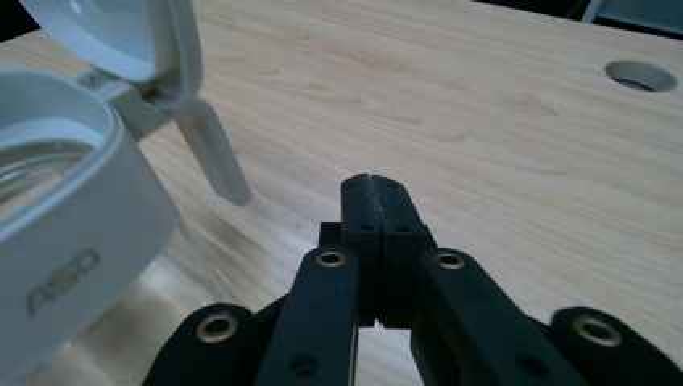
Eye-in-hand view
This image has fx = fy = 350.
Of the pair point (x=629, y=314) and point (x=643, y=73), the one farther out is point (x=643, y=73).
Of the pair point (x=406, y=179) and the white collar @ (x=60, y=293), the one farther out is point (x=406, y=179).
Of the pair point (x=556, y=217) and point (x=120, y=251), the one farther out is point (x=556, y=217).
